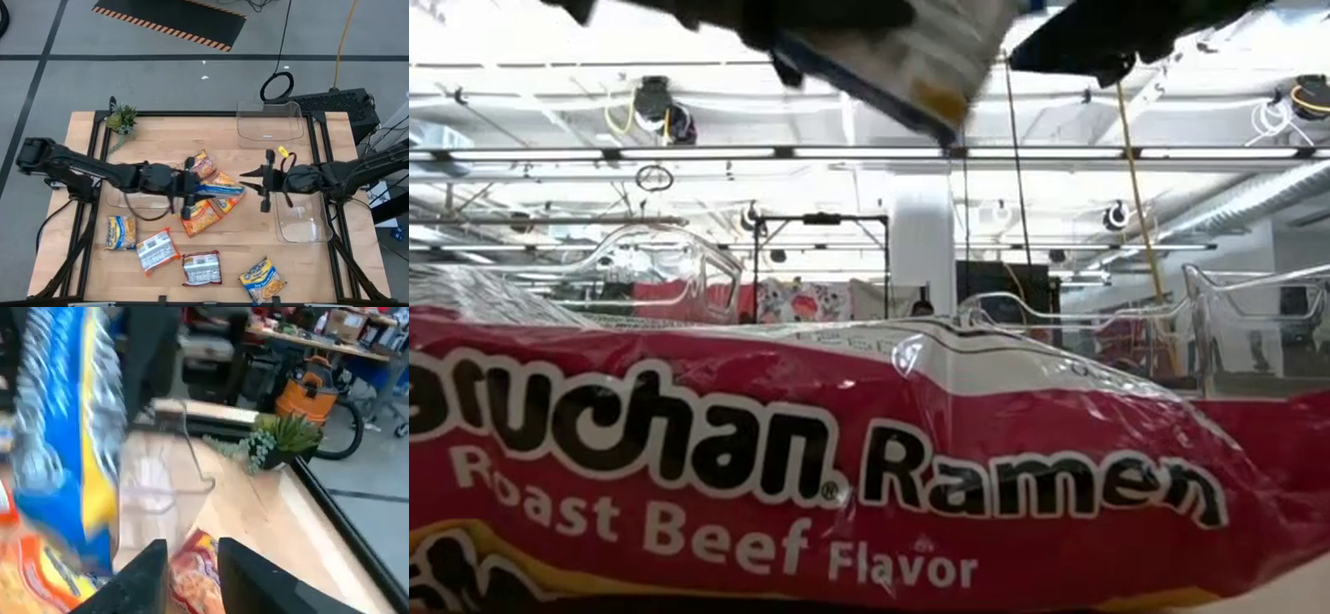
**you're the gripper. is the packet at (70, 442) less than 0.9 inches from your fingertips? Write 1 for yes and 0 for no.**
0

